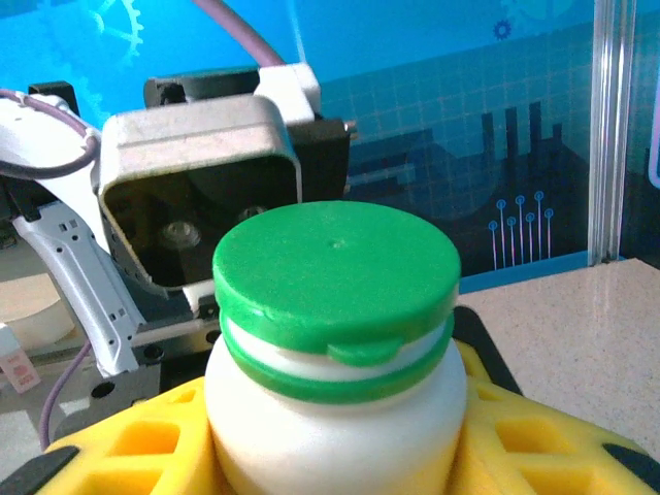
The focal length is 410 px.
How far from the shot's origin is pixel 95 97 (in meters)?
0.66

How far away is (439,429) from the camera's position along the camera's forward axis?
0.203 ft

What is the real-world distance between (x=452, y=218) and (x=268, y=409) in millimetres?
748

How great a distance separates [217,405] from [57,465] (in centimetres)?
2.3

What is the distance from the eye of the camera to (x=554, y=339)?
0.57 metres

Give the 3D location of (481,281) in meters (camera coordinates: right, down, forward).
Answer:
(0.294, 0.058, 0.791)

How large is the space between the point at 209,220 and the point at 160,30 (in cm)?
67.5

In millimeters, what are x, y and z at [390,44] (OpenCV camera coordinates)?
(95, -335, 649)

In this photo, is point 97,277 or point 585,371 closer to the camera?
point 97,277

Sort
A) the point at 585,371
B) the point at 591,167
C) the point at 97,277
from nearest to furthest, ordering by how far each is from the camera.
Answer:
the point at 97,277, the point at 585,371, the point at 591,167

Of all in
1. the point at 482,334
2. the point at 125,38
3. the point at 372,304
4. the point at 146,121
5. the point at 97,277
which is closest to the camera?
the point at 372,304

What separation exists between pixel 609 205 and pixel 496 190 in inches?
8.48

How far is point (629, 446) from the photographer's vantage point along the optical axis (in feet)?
0.20

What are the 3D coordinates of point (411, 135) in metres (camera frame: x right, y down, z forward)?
(0.140, -0.203, 0.704)

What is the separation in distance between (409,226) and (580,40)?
2.600ft

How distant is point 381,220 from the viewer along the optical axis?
2.97 inches

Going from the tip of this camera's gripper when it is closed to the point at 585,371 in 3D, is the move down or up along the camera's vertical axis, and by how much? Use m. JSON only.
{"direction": "down", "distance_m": 0.118}

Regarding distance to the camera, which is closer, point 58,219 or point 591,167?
point 58,219

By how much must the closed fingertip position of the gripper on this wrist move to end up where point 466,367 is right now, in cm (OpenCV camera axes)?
(3.5, -0.4, 1.5)

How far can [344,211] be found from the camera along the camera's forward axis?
0.259 feet

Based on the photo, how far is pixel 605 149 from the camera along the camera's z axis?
0.71 m

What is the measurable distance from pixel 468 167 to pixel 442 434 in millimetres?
731

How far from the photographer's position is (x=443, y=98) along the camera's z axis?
0.69 meters

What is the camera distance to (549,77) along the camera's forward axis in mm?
683

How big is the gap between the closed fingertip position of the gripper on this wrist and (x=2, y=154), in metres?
0.35

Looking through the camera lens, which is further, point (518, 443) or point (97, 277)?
point (97, 277)

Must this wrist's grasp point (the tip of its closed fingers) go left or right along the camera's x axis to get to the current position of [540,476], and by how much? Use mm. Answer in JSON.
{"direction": "right", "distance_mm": 27}
